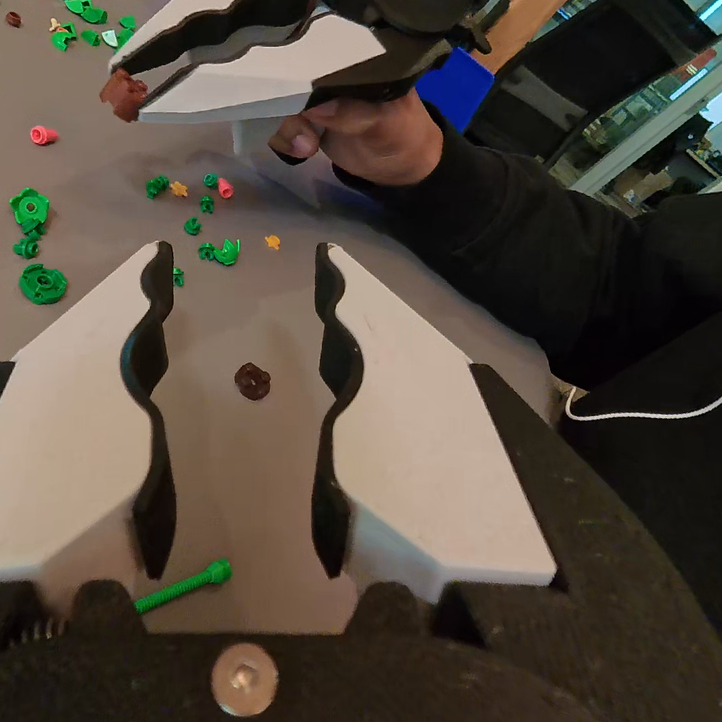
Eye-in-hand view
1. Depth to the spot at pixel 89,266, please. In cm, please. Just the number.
20.5
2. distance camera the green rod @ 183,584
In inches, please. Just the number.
6.4
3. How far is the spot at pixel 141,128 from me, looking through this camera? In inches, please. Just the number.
10.9
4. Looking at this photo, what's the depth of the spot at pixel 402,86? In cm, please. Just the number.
22.3
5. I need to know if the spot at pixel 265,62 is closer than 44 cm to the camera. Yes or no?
yes
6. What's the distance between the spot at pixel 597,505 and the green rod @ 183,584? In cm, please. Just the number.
12.6
